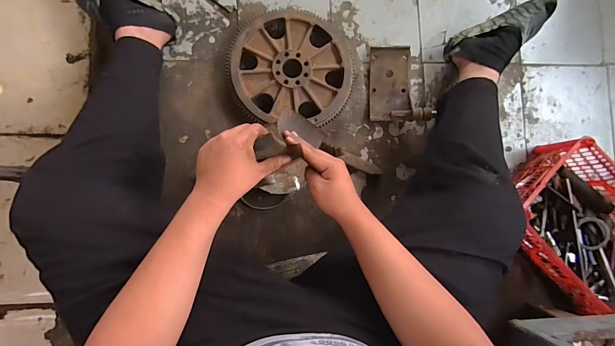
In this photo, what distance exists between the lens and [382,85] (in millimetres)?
849

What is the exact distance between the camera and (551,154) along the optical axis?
32.99 inches

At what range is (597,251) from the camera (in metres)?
0.838

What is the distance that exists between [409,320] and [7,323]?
0.872m

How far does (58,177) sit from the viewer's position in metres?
0.474

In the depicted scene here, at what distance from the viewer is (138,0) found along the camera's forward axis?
0.712 meters

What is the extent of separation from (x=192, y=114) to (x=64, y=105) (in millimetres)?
297

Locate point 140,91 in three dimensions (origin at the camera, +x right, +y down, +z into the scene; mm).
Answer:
(-333, -162, 632)

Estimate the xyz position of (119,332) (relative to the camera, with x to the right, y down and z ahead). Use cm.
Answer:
(-21.8, 18.4, 37.0)

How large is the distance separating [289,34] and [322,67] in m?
0.114

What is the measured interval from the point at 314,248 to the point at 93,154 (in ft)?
1.737

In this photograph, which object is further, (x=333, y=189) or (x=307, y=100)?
(x=307, y=100)

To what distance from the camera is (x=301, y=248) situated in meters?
0.822

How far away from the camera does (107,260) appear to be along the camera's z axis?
17.86 inches

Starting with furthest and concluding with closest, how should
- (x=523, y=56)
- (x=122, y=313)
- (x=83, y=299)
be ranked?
1. (x=523, y=56)
2. (x=83, y=299)
3. (x=122, y=313)

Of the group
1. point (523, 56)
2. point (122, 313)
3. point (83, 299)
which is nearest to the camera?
point (122, 313)

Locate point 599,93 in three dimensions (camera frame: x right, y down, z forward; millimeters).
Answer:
(813, -222, 925)

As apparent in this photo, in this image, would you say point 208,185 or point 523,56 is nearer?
point 208,185

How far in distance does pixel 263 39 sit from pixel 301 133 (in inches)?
13.82

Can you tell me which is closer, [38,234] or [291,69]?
[38,234]

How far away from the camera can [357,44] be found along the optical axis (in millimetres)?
868

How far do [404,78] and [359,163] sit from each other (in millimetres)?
253

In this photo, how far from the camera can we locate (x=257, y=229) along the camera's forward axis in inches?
31.72
